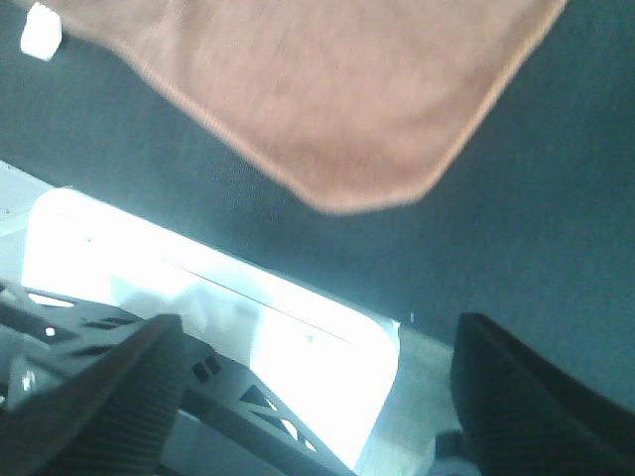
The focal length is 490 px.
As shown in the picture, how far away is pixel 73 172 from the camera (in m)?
0.350

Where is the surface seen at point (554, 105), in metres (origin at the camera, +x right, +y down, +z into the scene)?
(0.124, -0.061, 0.263)

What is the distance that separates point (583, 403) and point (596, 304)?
24.0 centimetres

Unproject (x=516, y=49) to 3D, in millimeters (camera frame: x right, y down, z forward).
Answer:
(103, -89, 258)

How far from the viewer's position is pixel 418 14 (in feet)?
0.869

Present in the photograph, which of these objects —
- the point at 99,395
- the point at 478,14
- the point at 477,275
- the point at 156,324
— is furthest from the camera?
the point at 477,275

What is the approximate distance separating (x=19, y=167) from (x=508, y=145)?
330 mm

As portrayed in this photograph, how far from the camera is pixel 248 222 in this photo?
328 millimetres

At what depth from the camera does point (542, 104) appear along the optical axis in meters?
0.265

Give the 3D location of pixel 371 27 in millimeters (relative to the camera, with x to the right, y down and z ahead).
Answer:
(29, -106, 272)

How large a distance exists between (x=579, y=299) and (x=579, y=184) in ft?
0.224

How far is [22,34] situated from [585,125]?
34.7cm

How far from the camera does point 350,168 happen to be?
0.297m

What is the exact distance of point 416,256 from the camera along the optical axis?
0.306 meters

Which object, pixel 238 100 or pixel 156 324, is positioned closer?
pixel 156 324

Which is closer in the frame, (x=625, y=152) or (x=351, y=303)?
(x=625, y=152)

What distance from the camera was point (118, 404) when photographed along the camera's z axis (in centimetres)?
8.5

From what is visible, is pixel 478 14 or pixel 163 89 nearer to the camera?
pixel 478 14

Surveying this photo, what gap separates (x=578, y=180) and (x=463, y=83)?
0.268 ft

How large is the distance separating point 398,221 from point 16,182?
10.82 inches

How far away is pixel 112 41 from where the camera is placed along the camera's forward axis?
31.2cm

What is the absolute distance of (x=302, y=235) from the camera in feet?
1.054

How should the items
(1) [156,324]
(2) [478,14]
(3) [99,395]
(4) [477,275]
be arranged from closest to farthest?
1. (3) [99,395]
2. (1) [156,324]
3. (2) [478,14]
4. (4) [477,275]
